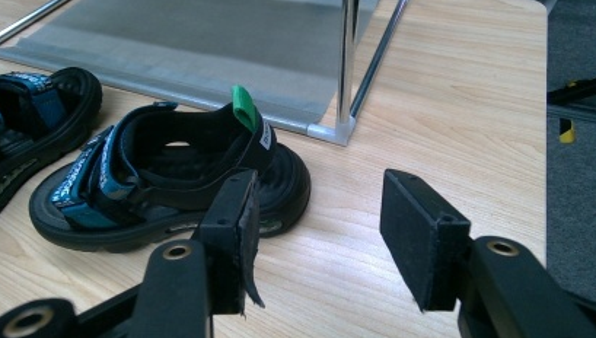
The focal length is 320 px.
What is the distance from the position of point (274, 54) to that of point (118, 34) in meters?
0.218

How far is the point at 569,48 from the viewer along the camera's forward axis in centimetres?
128.6

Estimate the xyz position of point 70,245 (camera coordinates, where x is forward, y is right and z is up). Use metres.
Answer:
(0.208, -0.151, -0.051)

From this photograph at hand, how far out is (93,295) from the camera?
209mm

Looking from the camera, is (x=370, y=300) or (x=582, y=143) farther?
(x=582, y=143)

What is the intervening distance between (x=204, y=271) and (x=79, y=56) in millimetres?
435

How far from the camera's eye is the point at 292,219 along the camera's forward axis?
0.714 ft

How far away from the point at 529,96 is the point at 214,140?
281mm

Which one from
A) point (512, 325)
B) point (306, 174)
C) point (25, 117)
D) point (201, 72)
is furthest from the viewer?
point (201, 72)

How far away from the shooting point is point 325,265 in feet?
0.689

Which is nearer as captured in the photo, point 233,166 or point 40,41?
point 233,166

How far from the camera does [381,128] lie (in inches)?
10.94

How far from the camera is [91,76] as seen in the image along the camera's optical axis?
30.6cm

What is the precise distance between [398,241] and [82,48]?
1.496 feet

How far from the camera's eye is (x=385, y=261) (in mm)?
209

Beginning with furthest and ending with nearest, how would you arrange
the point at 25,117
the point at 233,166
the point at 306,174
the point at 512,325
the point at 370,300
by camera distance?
the point at 25,117 > the point at 306,174 > the point at 370,300 > the point at 233,166 > the point at 512,325

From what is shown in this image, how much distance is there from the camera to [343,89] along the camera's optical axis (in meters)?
0.223

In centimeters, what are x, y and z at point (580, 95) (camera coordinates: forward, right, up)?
(106.4, 94.7, 24.7)

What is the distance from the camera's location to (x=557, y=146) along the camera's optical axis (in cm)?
102.7

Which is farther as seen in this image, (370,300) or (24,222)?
(24,222)

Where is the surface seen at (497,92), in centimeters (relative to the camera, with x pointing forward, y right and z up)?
(29.4, 18.5, 7.1)

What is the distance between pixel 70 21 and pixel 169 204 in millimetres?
415

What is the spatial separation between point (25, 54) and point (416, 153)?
18.67 inches
